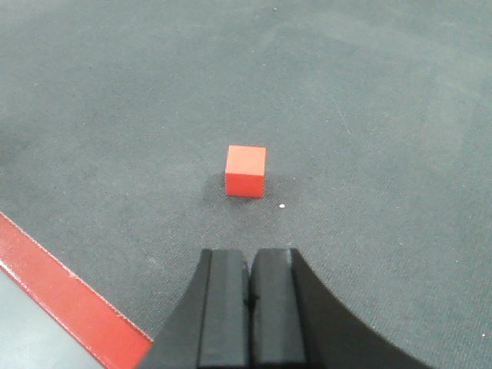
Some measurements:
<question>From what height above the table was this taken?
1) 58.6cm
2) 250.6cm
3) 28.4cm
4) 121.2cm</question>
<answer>3</answer>
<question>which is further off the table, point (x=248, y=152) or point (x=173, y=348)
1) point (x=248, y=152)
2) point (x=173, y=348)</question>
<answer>2</answer>
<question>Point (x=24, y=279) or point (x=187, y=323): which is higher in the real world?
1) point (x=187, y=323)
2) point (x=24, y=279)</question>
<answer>1</answer>
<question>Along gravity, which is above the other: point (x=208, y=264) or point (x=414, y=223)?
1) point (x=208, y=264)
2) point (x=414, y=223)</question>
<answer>1</answer>
